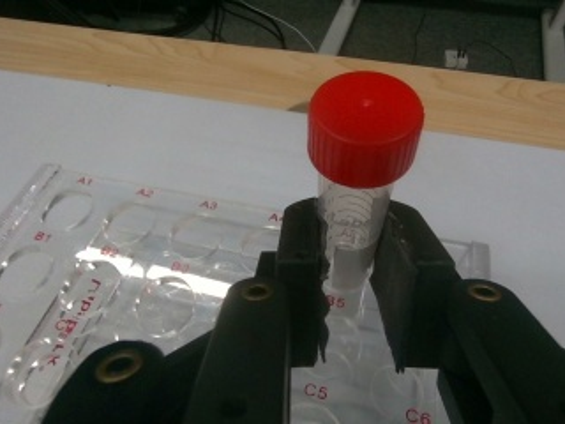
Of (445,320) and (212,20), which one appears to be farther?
(212,20)

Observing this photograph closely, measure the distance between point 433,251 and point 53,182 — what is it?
131 millimetres

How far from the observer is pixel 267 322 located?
0.205 feet

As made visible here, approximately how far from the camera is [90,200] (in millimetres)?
137

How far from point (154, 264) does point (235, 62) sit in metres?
0.253

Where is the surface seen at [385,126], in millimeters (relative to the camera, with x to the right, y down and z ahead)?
(14, -12, 53)

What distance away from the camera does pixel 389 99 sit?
0.181ft

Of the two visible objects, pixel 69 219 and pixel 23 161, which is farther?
pixel 23 161

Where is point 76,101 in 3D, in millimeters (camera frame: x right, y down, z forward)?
(-146, -79, 284)

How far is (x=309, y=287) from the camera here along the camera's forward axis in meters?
0.075

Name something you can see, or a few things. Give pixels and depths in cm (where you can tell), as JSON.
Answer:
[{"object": "red cap", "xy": [364, 124], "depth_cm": 5.3}, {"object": "clear plastic rack", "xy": [69, 257]}]

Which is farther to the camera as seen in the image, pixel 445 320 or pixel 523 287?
pixel 523 287

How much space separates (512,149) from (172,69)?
0.270m

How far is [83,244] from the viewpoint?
128mm

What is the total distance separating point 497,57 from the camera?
4.085ft

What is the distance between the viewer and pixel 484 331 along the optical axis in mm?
58

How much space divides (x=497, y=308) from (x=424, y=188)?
0.162 meters

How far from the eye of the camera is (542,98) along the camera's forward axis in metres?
0.276
